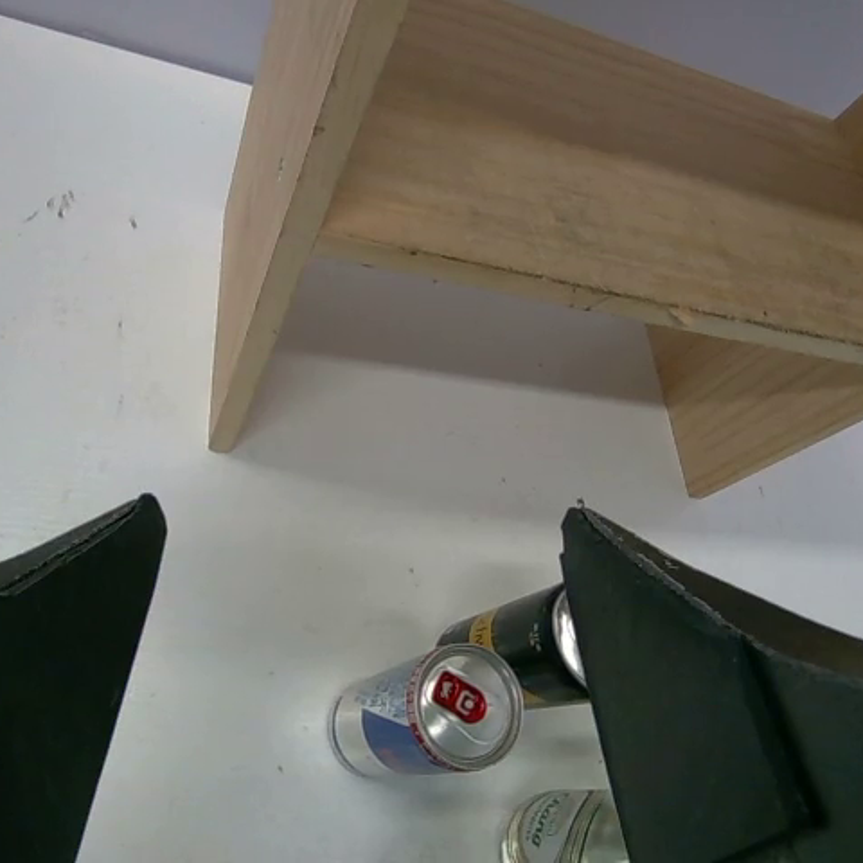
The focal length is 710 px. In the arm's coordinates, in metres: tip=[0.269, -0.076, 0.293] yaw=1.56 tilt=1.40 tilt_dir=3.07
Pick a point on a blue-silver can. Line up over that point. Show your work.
Blue-silver can: pixel (427, 714)
Where the gripper would land: (190, 701)
Error right in the picture: about 0.085 m
Error up in the picture: about -0.015 m
Picture right, in the arm's axes = (cos(yaw), sin(yaw)) = (cos(1.56), sin(1.56)) = (0.011, 1.000)
Picture up, in the arm's axes = (-sin(yaw), cos(yaw)) = (-1.000, 0.011)
Move = error right * picture right + error up * picture up = 0.085 * (0.011, 1.000) + (-0.015) * (-1.000, 0.011) = (0.016, 0.085) m
Goal = tip + move = (0.269, -0.076) + (0.016, 0.085) = (0.285, 0.009) m
Length of the move = sqrt(0.016^2 + 0.085^2) = 0.086 m
Already lined up (within 0.02 m)? 0.086 >= 0.02, so no
